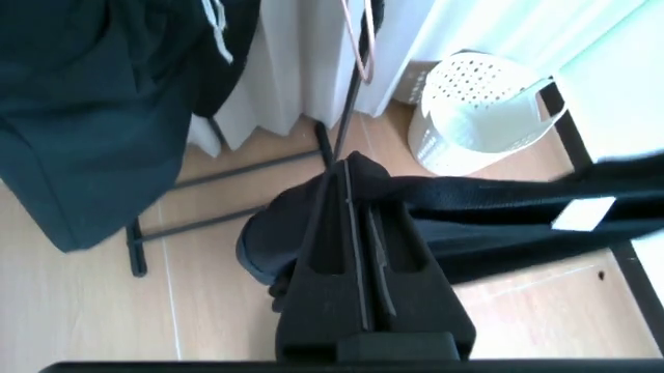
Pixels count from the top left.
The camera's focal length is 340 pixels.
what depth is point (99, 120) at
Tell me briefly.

About 15.8in from the camera.

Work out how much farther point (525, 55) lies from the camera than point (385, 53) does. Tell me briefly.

Just about 7.5in.

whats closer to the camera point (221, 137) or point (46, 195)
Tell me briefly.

Point (46, 195) is in front.

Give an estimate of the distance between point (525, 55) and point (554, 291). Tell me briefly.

Close to 35.2in.

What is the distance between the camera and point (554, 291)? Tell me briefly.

Close to 50.1in.

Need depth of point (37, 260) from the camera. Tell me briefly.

Looks like 45.8in.

